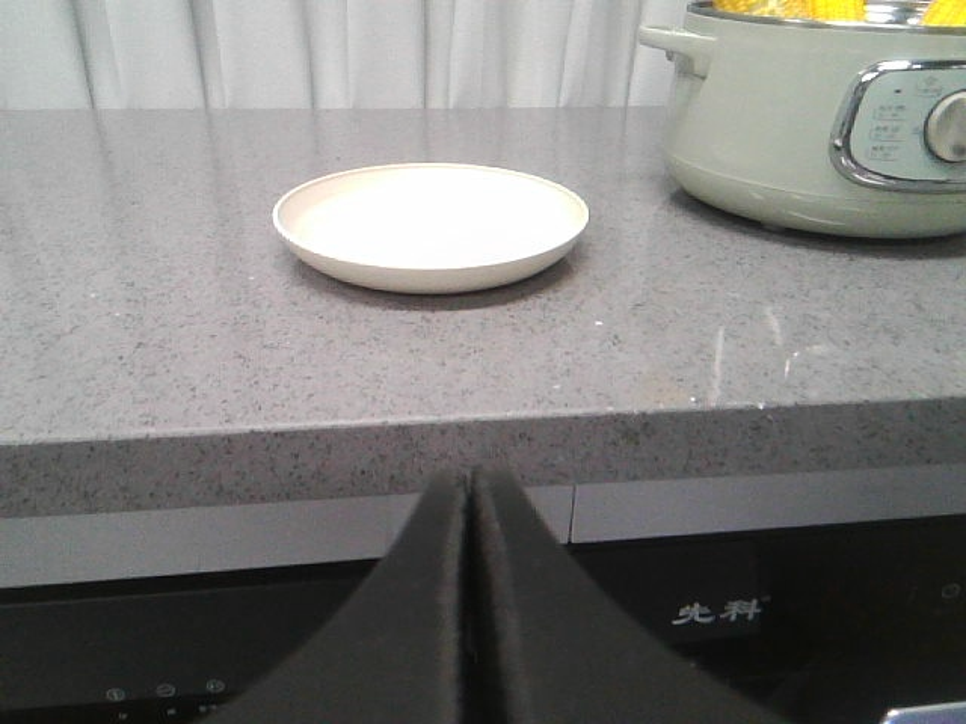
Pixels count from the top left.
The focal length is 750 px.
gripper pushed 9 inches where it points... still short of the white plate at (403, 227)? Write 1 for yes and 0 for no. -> 1
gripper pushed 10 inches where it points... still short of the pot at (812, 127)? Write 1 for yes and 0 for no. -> 1
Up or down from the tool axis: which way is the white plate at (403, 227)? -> In the gripper's own frame, the vertical direction toward the white plate at (403, 227) is down.
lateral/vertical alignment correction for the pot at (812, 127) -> Go 8.3 inches to the right and 0.8 inches up.
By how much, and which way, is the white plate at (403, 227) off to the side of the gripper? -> Estimate: 1.4 inches to the left.
